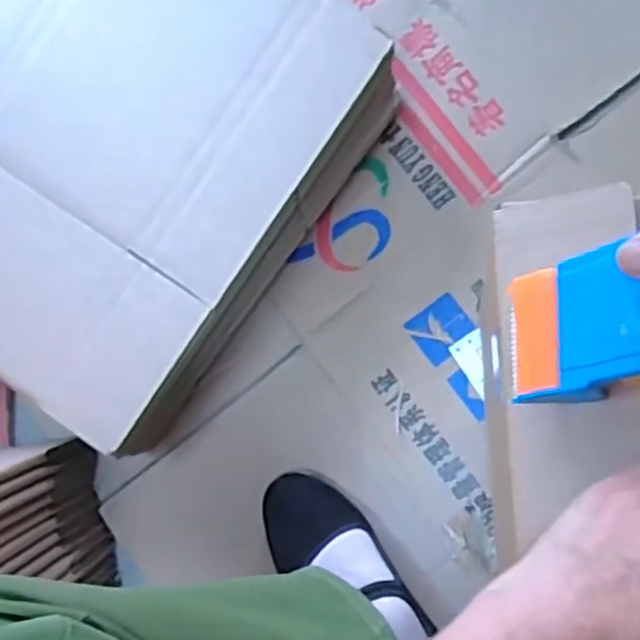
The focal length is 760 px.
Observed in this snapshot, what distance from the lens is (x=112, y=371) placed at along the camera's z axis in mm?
627

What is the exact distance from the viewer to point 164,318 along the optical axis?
0.626 m

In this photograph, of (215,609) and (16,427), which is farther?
(16,427)

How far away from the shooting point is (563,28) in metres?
0.698

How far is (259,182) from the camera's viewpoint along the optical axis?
63.9cm

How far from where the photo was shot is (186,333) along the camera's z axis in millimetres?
622

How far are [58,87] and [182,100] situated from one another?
0.102 meters

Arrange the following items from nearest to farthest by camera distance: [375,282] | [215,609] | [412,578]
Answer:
[215,609] → [412,578] → [375,282]

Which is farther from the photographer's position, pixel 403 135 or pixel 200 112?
pixel 403 135

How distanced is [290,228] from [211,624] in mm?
360

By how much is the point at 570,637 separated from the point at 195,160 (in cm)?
48.6

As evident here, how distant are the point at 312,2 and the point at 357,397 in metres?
0.317

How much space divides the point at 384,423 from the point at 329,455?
0.058m

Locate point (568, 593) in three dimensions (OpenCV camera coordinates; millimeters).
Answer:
(104, 114, 296)

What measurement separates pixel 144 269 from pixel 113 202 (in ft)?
0.197

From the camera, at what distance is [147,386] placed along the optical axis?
621mm

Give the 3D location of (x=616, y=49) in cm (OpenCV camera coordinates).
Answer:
(26.1, -23.2, 68.7)

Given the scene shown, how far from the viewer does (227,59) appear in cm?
65.9

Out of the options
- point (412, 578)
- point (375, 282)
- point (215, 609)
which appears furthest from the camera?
point (375, 282)

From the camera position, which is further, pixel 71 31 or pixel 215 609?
pixel 71 31

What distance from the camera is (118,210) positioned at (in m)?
0.652

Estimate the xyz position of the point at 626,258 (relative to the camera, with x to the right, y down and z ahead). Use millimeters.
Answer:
(118, -23, 289)

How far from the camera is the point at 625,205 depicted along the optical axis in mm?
383
